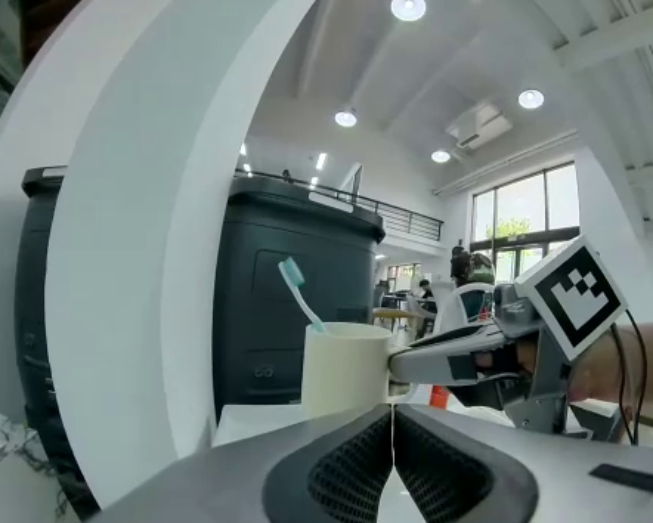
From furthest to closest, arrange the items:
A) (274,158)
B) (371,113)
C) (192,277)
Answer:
(274,158) > (371,113) > (192,277)

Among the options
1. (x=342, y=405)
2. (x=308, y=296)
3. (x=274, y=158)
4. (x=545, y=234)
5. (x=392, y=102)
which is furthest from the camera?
(x=274, y=158)

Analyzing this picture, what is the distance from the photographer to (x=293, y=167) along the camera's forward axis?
5.971m

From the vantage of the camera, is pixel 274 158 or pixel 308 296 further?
pixel 274 158

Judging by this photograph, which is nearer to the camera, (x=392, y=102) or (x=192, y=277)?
(x=192, y=277)

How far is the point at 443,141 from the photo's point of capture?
5.191 m

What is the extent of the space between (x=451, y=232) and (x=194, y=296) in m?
7.151

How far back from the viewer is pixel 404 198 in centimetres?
625.8

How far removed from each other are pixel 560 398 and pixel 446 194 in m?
7.484

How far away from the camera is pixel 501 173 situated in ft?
14.585

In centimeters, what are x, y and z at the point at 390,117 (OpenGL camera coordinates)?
(141.8, 368.5, -510.3)

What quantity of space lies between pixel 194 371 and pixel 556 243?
5.813 metres

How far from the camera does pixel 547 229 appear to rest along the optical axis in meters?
3.428

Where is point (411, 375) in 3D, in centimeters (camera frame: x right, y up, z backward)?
(6.9, -9.7, -16.2)

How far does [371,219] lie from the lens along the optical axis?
0.667 metres

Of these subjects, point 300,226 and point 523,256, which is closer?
point 300,226

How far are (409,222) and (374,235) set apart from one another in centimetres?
621.1

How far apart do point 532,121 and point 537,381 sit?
624.9 centimetres

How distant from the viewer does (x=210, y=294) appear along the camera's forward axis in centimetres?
46.7

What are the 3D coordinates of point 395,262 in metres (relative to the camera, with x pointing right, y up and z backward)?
(2.138, 0.008, -6.808)

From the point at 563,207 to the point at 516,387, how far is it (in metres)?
5.719

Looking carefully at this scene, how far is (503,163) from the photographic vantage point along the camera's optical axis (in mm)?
4220

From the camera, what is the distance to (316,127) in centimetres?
550.1
